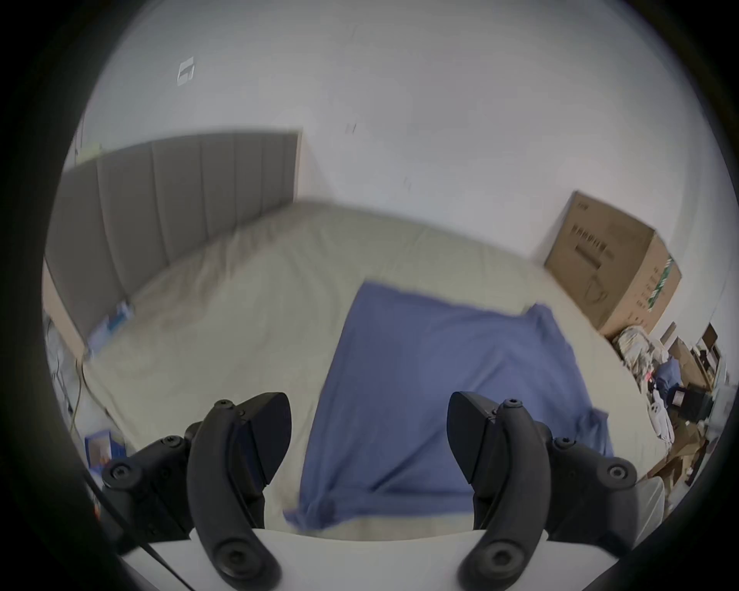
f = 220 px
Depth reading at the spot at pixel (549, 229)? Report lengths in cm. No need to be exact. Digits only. 94
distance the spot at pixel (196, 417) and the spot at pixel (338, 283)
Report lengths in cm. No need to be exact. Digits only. 39
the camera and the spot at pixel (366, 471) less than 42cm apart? Yes.
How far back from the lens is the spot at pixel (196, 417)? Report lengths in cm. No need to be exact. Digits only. 20
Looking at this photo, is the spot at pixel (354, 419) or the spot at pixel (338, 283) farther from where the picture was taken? spot at pixel (338, 283)
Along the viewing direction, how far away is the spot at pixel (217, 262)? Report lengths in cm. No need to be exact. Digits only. 49
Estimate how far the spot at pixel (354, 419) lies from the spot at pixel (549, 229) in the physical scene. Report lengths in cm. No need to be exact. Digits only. 136
